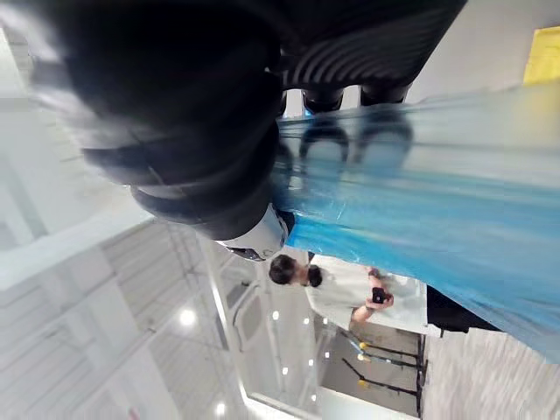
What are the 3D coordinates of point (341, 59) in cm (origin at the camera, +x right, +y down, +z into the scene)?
(1.9, -4.4, 7.2)

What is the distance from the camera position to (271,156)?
0.076 meters

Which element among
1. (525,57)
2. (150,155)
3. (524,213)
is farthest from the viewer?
(525,57)

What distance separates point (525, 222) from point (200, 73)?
0.095m

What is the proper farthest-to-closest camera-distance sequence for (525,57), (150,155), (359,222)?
(525,57) → (359,222) → (150,155)

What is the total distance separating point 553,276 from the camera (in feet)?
0.258

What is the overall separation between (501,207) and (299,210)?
6.6 centimetres

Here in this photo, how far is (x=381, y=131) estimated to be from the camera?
0.089 metres

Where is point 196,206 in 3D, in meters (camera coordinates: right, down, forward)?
(-0.020, -0.003, 0.070)

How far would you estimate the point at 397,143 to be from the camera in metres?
0.085

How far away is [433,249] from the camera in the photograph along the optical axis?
0.313 ft

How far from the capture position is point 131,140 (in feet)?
0.163

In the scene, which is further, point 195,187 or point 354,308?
point 354,308

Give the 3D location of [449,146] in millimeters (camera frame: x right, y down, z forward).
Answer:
(52, -22, 78)

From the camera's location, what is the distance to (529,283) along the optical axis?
0.083 meters

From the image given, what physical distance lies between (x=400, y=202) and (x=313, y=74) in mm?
50

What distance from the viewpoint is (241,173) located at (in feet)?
0.223

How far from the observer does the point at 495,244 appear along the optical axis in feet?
0.272

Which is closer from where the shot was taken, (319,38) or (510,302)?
(319,38)

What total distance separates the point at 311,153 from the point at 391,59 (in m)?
0.037

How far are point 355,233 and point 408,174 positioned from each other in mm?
34

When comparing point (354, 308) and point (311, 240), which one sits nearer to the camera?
point (311, 240)

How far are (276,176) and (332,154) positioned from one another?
0.023 m
